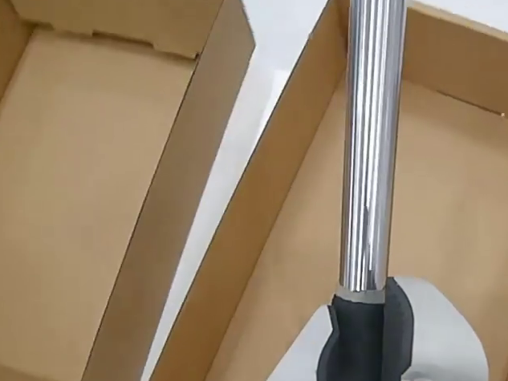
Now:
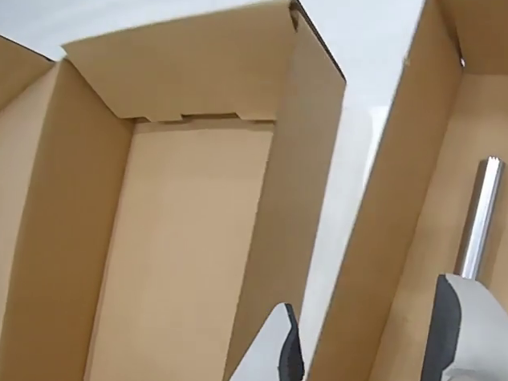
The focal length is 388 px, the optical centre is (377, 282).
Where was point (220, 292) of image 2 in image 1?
[110, 198]
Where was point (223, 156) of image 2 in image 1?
[129, 79]
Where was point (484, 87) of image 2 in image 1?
hidden
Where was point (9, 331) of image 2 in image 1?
out of view
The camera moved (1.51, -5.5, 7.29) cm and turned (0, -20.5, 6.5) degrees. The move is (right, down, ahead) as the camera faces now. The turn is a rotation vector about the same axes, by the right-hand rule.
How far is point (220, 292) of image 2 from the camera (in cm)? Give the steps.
Match in image 1: (110, 198)
Lens distortion: too large to triangulate
Estimated depth ≈ 27.4 cm
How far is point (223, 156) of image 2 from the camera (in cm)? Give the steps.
Match in image 1: (129, 79)
Lens distortion: too large to triangulate
Estimated depth ≈ 28.4 cm
